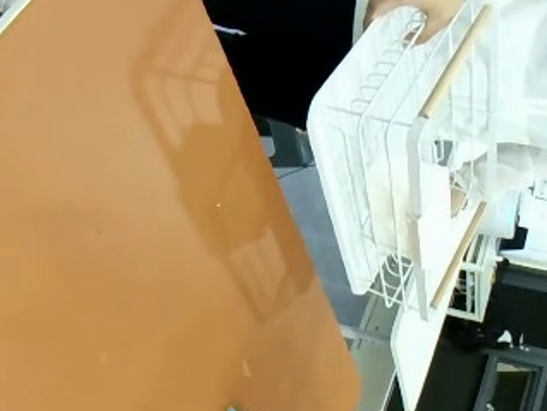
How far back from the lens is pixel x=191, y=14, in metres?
0.597 metres
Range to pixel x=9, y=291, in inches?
17.1 inches
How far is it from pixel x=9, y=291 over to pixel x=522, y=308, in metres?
3.876 metres
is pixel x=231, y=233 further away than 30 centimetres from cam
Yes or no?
yes
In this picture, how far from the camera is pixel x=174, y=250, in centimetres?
62.2 centimetres
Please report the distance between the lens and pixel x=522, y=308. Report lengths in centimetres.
380.6 centimetres
